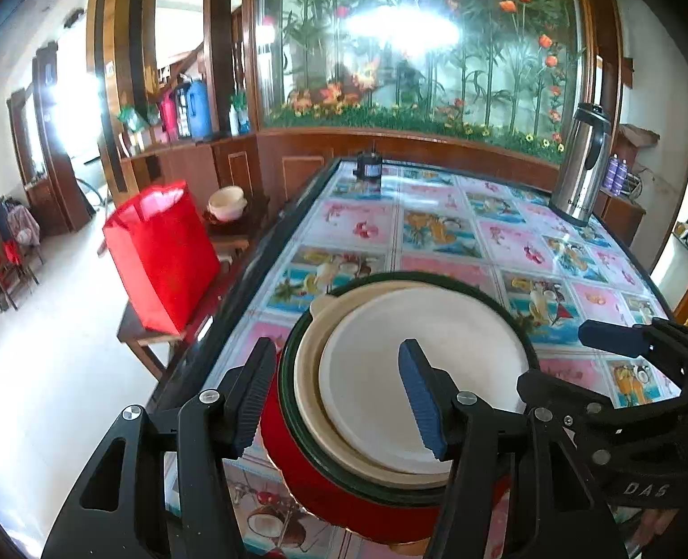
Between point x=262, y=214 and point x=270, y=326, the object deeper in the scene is point x=262, y=214.
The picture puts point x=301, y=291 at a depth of 31.6 cm.
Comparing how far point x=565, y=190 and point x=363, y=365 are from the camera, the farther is point x=565, y=190.
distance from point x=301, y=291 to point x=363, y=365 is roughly 16.5 cm
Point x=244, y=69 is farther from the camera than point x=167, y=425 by 95.4 cm.
